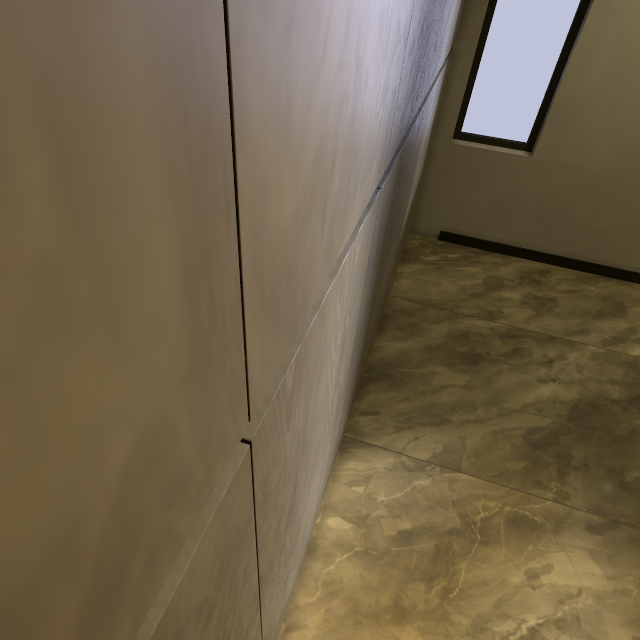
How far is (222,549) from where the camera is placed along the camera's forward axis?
36.1 centimetres

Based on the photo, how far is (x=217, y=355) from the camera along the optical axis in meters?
0.245

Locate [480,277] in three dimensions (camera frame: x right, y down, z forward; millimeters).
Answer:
(853, -226, 2293)

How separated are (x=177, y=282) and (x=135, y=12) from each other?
9.4cm

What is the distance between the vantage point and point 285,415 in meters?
0.468

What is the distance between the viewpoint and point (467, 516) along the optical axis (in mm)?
1308

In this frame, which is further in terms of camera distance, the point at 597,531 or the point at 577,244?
the point at 577,244

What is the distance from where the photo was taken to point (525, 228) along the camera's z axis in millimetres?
2371

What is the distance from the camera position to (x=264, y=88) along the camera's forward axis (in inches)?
8.51

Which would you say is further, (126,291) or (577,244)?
(577,244)

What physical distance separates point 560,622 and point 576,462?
53.4cm

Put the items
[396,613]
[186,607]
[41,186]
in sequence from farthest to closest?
[396,613], [186,607], [41,186]

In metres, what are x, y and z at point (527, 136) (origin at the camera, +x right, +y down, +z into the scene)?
(1.050, -0.929, 2.185)

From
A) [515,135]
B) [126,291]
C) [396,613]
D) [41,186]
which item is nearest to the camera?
[41,186]

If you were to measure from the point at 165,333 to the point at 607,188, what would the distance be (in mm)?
2532

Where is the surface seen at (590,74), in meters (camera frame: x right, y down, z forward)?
(1.178, -1.069, 1.879)

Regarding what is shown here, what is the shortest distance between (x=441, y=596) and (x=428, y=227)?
1919 mm

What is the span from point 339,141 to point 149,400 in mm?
297

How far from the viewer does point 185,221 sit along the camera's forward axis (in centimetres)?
17.7

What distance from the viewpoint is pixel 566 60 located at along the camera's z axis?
1.930m

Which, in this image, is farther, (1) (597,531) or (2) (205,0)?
(1) (597,531)

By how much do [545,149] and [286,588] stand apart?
2179 mm

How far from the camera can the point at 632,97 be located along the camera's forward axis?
74.15 inches
